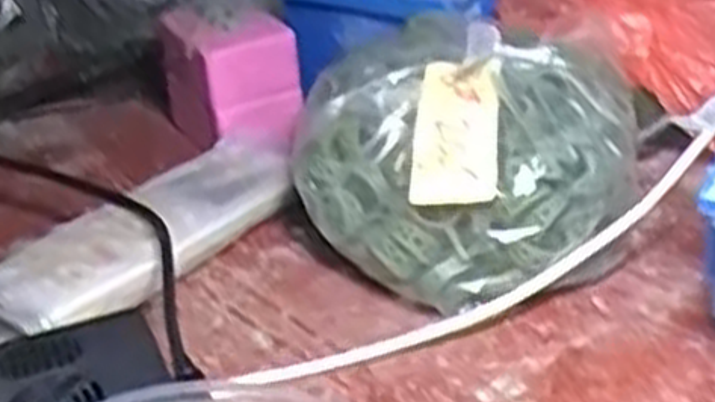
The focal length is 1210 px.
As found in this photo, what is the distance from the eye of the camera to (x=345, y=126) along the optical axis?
481 mm

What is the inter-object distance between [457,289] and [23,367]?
165 mm

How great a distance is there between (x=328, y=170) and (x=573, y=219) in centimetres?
9.8

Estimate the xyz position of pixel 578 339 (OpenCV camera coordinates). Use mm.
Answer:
(81, 51, 453)

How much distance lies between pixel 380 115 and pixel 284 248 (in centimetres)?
8.3

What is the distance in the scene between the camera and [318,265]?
0.506 meters

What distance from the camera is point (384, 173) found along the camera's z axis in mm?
474

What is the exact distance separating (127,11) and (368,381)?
364 mm

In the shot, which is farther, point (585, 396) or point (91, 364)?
point (585, 396)

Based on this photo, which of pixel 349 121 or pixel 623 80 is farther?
pixel 623 80

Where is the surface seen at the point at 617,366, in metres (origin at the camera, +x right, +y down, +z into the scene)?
(0.093, 0.059, 0.438)

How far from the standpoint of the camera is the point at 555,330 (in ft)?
1.500

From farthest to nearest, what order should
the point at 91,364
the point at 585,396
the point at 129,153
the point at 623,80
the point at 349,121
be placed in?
1. the point at 129,153
2. the point at 623,80
3. the point at 349,121
4. the point at 585,396
5. the point at 91,364

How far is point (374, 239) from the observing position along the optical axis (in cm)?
47.3

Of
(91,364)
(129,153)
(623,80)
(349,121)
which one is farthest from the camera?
(129,153)

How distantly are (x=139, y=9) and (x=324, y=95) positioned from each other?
24.8 cm

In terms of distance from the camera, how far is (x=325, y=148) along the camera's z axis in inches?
19.04

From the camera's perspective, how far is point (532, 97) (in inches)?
18.75

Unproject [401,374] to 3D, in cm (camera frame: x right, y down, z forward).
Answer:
(1.6, 6.3, 43.8)

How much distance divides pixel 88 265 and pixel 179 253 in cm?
3.8

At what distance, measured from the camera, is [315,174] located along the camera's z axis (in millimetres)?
488

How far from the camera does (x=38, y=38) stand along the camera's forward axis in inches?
28.18

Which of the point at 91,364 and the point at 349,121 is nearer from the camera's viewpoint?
the point at 91,364
